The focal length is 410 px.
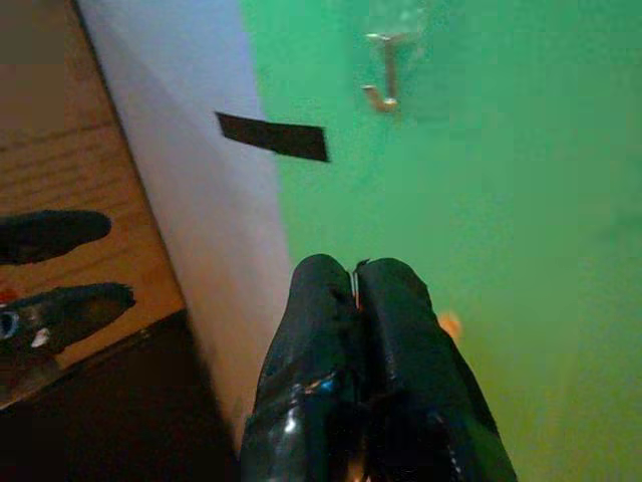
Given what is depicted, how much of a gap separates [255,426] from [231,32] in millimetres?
234

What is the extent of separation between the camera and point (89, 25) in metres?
0.454

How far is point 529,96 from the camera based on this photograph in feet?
0.405

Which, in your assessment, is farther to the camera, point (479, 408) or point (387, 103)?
point (387, 103)

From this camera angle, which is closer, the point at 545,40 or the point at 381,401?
the point at 381,401

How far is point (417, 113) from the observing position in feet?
0.508

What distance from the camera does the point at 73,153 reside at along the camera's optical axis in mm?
477

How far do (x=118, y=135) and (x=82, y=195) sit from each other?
8.6cm

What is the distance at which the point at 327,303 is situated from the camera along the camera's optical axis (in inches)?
2.76

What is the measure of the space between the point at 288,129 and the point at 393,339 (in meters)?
0.181

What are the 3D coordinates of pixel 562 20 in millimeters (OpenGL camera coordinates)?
(65, 58, -110)

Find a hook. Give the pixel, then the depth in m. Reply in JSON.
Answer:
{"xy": [388, 75], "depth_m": 0.158}

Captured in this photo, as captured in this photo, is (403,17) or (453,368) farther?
(403,17)

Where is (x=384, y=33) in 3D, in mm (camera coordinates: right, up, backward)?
(24, 75, -152)

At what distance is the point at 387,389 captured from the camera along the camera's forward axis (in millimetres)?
62

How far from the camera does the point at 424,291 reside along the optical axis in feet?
0.281

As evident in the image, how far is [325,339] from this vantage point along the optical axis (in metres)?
0.062

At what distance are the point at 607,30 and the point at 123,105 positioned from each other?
488 millimetres
